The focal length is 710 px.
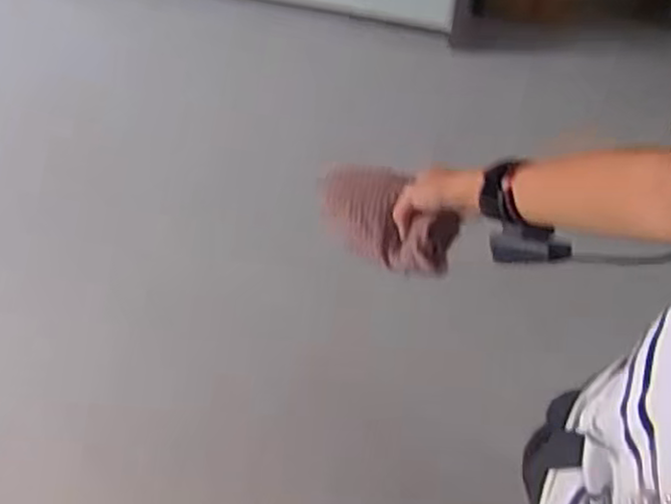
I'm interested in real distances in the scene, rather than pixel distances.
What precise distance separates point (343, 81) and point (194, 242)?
1.932ft

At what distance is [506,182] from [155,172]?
147.6cm

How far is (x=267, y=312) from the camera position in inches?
72.47

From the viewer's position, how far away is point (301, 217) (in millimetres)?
1945

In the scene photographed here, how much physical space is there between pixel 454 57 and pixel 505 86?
0.164m

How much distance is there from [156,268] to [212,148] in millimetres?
358

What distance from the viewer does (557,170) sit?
0.567m

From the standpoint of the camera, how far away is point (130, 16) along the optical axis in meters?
1.902

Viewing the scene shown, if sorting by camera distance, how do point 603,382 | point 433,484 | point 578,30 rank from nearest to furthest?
1. point 603,382
2. point 433,484
3. point 578,30

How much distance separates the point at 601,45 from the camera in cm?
183.7

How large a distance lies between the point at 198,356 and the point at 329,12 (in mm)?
936

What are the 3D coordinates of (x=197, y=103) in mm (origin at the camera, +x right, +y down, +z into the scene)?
(-369, -397, 1908)

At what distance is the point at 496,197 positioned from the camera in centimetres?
62.4

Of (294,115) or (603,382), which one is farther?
(294,115)

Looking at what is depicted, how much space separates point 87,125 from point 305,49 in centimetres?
61.6

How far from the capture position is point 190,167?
1944mm

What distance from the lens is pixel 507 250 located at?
2.154 feet

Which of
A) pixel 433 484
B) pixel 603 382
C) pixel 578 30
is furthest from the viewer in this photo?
pixel 578 30

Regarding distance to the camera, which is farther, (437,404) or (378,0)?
(378,0)

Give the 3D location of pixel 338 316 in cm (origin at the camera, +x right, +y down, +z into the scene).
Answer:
(0.9, 16.7, 182.9)

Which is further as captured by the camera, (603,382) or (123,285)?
(123,285)

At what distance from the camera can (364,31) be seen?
5.925ft

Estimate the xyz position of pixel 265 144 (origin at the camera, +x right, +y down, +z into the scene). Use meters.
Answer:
(-0.189, -0.291, 1.938)
